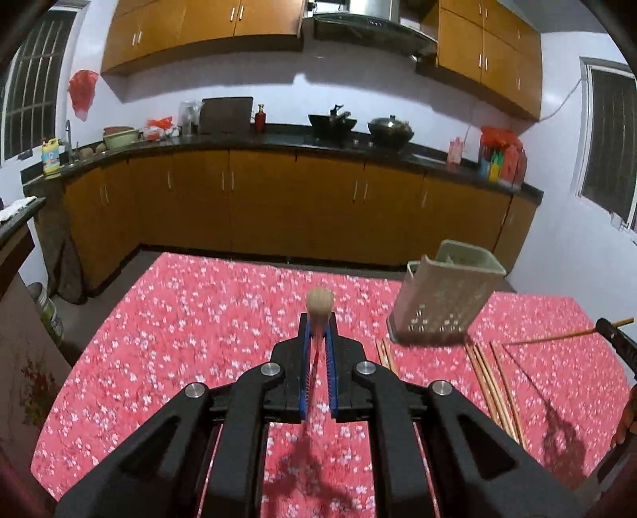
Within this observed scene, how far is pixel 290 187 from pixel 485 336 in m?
1.23

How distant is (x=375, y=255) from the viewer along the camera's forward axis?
160.3 centimetres

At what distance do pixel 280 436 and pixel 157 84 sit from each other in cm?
243.1

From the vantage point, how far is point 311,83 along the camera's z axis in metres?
1.50

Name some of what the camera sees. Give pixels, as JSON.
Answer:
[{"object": "pale round-ended bamboo chopstick", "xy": [319, 301]}]

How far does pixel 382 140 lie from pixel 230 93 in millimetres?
1201

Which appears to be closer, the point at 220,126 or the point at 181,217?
the point at 181,217

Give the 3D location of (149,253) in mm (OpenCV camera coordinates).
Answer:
(-1254, -42, 1529)

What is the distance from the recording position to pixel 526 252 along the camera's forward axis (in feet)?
5.09

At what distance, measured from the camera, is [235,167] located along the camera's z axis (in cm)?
127.1

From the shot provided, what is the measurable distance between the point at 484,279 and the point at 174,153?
1.56m

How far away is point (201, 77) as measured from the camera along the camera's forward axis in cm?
139.6

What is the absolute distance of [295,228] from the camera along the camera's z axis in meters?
1.49

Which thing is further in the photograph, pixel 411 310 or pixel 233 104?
pixel 233 104

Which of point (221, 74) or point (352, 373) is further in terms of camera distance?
point (221, 74)

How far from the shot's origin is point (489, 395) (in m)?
0.24

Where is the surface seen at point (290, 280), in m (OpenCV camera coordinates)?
(-0.049, 0.038, 0.432)

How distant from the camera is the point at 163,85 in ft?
4.50
